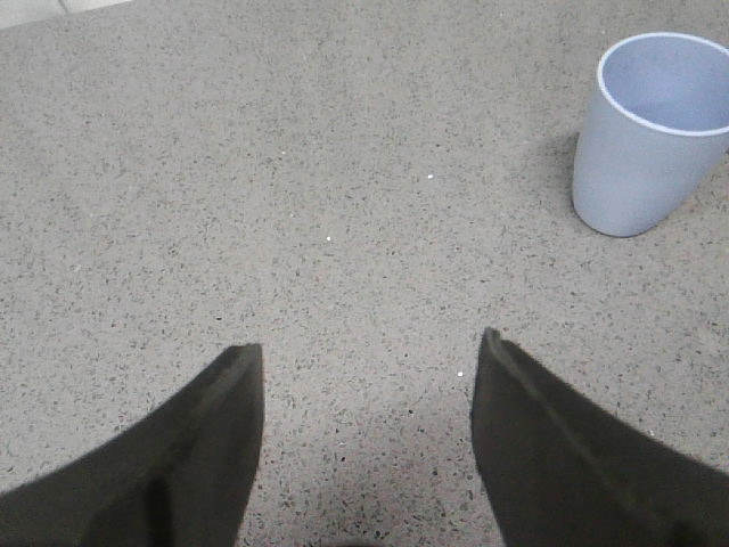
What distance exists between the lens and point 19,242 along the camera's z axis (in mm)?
384

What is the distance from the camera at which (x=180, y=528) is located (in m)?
0.076

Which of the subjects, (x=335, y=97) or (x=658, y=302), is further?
(x=335, y=97)

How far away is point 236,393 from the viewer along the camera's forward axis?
9.8cm

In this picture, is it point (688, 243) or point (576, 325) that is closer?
point (576, 325)

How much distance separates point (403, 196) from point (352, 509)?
0.201 m

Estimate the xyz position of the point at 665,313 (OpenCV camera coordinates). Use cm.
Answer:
(17.5, 3.8, 32.8)

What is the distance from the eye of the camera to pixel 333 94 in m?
0.451

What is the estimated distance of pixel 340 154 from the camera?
0.413m

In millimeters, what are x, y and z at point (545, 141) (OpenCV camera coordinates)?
(131, -77, 408)

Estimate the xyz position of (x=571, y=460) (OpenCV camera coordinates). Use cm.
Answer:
(2.9, 3.0, 7.8)

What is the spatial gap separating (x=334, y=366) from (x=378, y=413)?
37mm

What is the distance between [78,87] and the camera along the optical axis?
471 millimetres

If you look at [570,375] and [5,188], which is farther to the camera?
[5,188]

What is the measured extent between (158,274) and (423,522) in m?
0.219

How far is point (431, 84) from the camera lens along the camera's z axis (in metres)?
0.450

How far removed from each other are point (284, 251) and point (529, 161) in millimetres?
185

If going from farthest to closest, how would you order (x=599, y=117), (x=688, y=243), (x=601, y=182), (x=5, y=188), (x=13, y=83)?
(x=13, y=83) → (x=5, y=188) → (x=688, y=243) → (x=601, y=182) → (x=599, y=117)

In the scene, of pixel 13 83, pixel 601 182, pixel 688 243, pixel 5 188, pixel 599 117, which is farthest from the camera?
pixel 13 83

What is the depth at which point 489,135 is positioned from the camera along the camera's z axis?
0.415 meters

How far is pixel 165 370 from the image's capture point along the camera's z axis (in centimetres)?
32.6

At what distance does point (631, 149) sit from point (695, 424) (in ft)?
0.480

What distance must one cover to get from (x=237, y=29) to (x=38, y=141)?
0.192m
